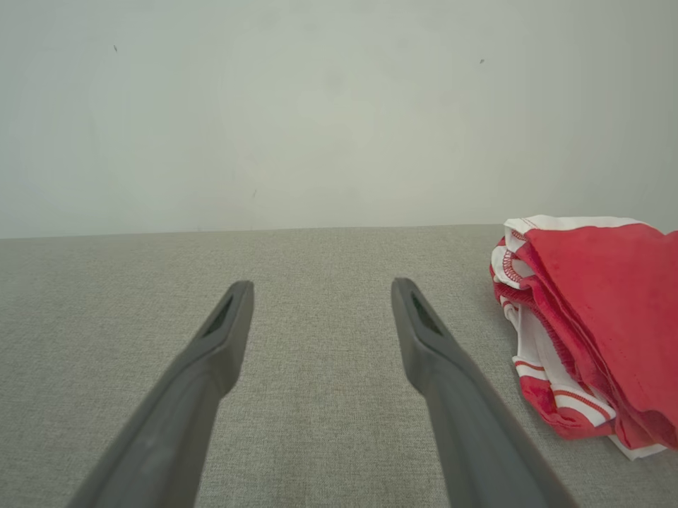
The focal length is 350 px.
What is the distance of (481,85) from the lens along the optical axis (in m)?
0.554

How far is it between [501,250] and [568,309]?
0.208 feet

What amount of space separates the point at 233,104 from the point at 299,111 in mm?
108

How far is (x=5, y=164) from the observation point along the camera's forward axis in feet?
1.996

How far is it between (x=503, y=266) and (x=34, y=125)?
2.506 feet

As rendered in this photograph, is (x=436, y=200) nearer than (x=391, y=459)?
No

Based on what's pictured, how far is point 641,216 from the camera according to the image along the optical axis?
2.159ft

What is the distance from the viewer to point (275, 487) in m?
0.184

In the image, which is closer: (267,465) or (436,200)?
(267,465)

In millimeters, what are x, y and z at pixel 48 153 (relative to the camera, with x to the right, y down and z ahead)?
(-525, -182, 600)

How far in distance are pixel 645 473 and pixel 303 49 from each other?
59.9 cm

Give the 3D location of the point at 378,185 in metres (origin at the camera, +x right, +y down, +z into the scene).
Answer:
(0.071, -0.124, 0.631)

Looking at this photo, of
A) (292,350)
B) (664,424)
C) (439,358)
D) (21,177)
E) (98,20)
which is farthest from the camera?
(21,177)

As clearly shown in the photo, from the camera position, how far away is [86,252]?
16.40 inches

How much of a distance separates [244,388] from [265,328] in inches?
2.24

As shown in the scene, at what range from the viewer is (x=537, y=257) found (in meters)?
0.231

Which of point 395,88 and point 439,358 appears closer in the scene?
point 439,358

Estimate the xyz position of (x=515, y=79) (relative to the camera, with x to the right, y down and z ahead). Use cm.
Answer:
(28.2, -27.9, 55.0)

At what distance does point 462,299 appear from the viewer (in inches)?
12.34

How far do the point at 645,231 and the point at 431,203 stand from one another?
40.4 cm

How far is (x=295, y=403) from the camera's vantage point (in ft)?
0.735

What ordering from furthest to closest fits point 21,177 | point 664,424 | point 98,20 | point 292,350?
point 21,177 → point 98,20 → point 292,350 → point 664,424

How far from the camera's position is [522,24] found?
0.515 m
